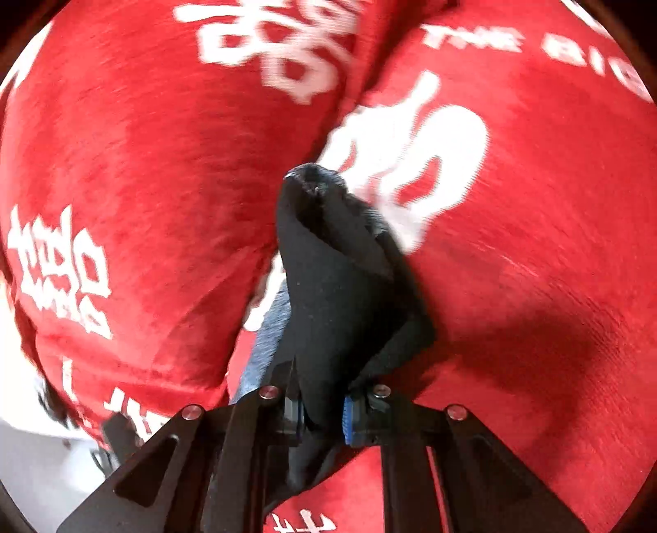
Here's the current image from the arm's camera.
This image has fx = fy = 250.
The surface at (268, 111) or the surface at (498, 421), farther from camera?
the surface at (268, 111)

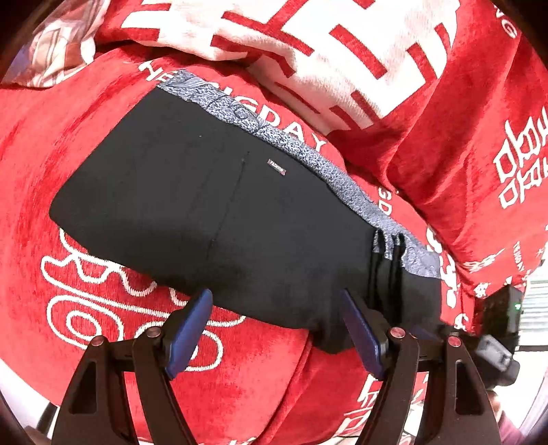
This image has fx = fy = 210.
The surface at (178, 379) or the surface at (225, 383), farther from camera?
the surface at (225, 383)

